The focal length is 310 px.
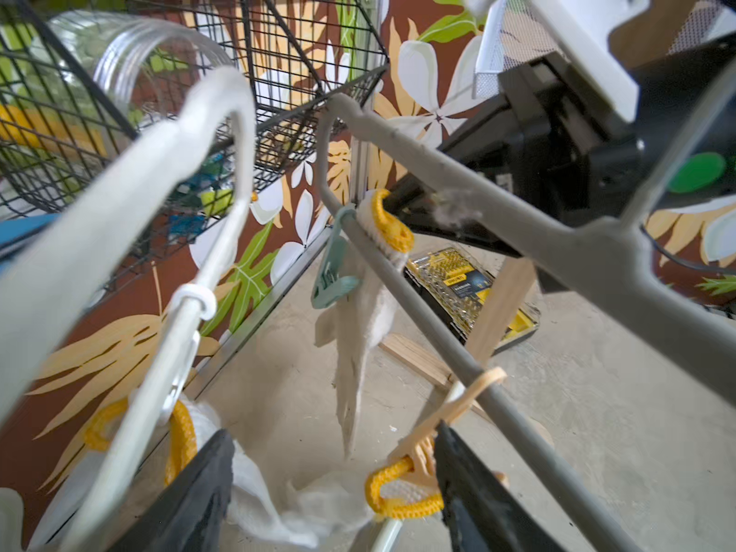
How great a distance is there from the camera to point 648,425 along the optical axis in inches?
16.30

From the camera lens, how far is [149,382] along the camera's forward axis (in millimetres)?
84

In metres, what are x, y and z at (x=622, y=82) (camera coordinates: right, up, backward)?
(0.084, 0.061, -0.112)

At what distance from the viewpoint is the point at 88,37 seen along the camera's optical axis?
116 millimetres

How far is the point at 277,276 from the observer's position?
21.12 inches

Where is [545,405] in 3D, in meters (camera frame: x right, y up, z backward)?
(0.220, -0.152, -0.415)

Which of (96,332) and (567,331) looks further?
(567,331)

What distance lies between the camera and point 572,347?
1.595ft

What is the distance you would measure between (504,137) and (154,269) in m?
0.32

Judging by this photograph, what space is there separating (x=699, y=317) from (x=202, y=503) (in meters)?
0.12

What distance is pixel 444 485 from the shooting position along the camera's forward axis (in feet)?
0.30

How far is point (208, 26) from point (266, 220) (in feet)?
0.78

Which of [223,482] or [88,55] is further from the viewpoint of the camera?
[88,55]

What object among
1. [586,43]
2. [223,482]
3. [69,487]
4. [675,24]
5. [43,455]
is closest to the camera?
[223,482]

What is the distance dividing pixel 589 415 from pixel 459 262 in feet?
0.83

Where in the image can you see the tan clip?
[450, 415]

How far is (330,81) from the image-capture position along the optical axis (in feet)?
1.64

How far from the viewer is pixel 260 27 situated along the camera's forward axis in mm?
325
